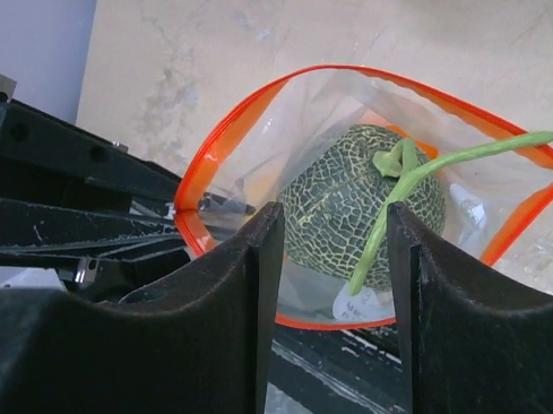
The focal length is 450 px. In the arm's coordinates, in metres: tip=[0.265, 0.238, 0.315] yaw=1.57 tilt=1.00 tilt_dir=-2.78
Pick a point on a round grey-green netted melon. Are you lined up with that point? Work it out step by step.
Round grey-green netted melon: pixel (334, 201)
Going straight down, the gripper lands at: (491, 181)
Error right in the image ≈ -0.028 m
Error up in the image ≈ -0.002 m
Image right, in the arm's axes = (cos(yaw), sin(yaw)) = (cos(1.57), sin(1.57)) = (0.001, 1.000)
Image up, in the arm's axes = (-sin(yaw), cos(yaw)) = (-1.000, 0.001)
Move = error right · image right + error up · image up = -0.028 · (0.001, 1.000) + (-0.002) · (-1.000, 0.001) = (0.002, -0.028) m
Goal = tip + move = (0.265, 0.238) + (0.002, -0.028) = (0.267, 0.210) m
Length of the move = √(0.002² + (-0.028)²) = 0.028 m
Lined up (within 0.02 m)? 0.028 ≥ 0.02, so no
